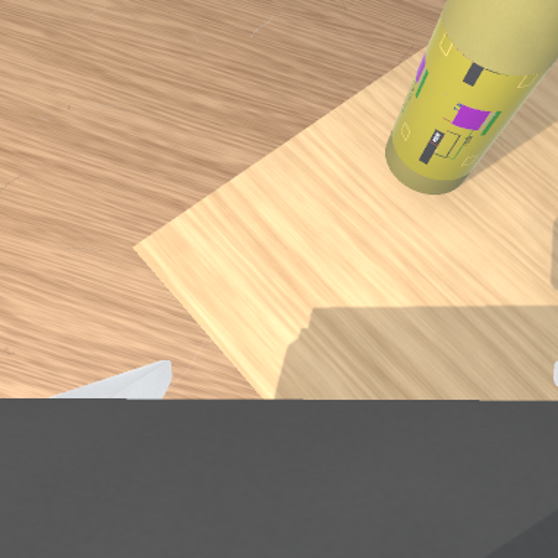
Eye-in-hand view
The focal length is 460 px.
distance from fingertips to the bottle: 13cm
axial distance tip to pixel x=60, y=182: 11cm
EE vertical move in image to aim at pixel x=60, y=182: Up
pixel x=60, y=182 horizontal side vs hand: Left
